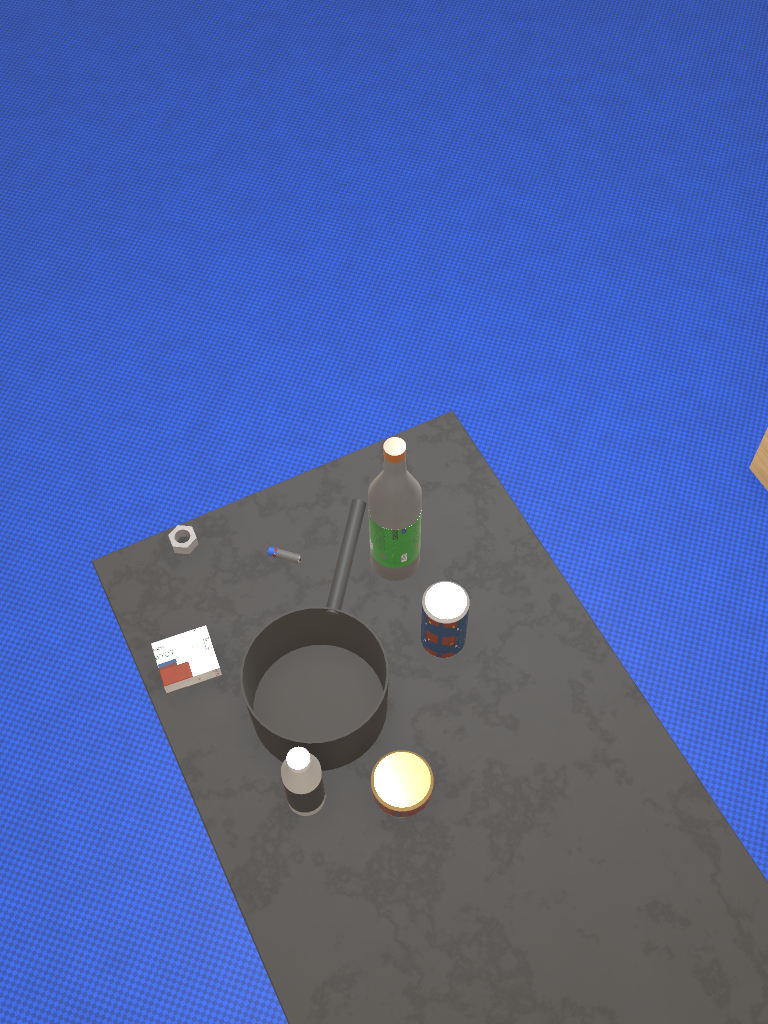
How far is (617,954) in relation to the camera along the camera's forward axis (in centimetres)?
148.1

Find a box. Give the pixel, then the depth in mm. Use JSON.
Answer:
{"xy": [186, 659], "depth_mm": 1675}

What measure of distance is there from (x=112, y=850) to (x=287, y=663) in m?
0.832

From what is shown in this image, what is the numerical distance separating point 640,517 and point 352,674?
1.196 metres

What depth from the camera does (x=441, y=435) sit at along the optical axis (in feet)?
6.273

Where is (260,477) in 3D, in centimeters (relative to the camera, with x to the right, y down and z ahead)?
(-29.1, -8.1, 274.1)

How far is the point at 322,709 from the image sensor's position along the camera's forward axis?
1.656m

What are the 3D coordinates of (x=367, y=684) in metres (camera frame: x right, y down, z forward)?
(-0.024, 0.248, 1.676)

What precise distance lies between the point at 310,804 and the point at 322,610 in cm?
26.3

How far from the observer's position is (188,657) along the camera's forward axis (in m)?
1.676

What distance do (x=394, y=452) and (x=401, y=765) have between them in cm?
42.5

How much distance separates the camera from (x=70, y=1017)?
212.0 cm

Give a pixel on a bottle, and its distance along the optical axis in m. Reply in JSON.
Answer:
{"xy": [395, 516], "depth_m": 1.612}

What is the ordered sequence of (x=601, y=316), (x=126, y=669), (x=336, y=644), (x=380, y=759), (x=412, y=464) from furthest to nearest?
(x=601, y=316) > (x=126, y=669) > (x=412, y=464) > (x=336, y=644) > (x=380, y=759)

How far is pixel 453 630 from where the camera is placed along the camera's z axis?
63.89 inches

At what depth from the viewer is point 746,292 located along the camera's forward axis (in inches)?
119.41

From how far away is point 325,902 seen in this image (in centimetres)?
151.8

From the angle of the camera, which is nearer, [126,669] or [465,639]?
[465,639]

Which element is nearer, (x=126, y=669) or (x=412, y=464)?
(x=412, y=464)
